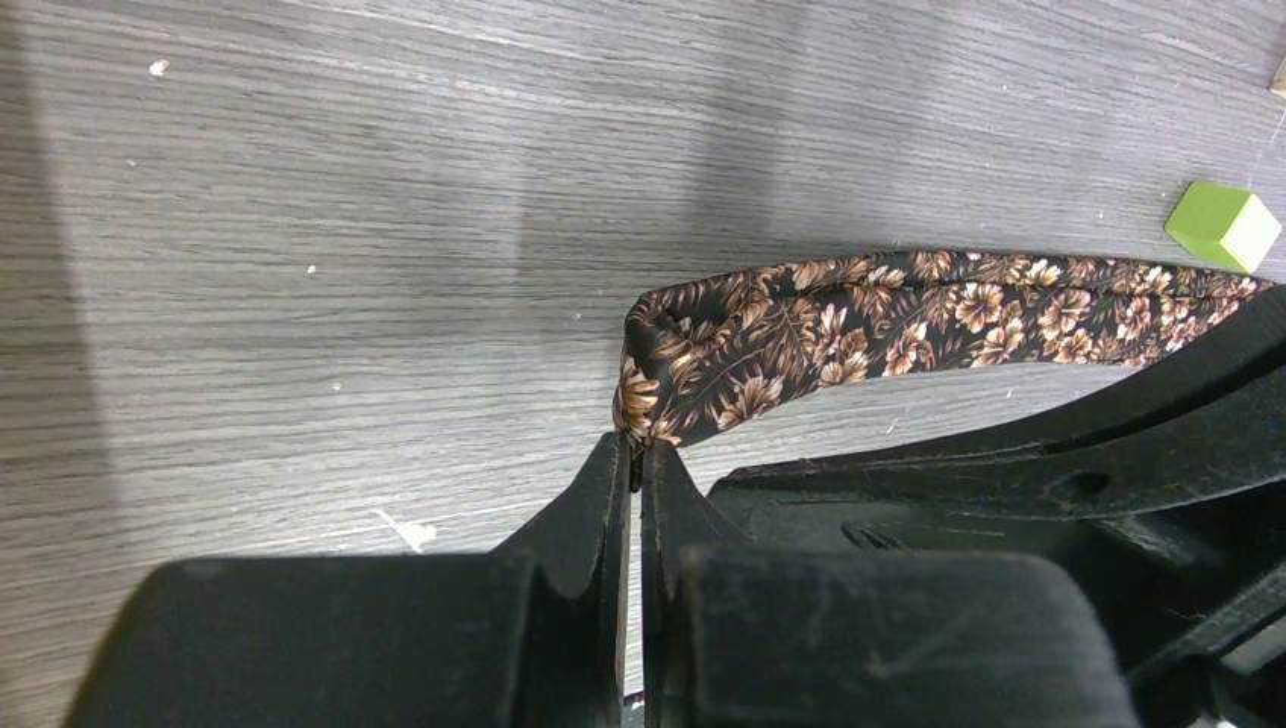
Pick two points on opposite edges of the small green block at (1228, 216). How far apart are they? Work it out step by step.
True size: about 3.6 cm
Endpoints: (1203, 261), (1244, 190)
Apparent size = sqrt((1244 - 1203)^2 + (261 - 190)^2) = 82 px
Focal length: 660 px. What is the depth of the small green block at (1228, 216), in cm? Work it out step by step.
Distance = focal length * true size / apparent size = 660 * 3.6 / 82 = 29.0 cm
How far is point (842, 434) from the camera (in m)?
0.263
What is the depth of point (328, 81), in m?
0.134
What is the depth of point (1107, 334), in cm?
28.3
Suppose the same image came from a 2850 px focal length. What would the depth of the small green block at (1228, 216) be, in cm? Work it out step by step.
Distance = focal length * true size / apparent size = 2850 * 3.6 / 82 = 125.1 cm
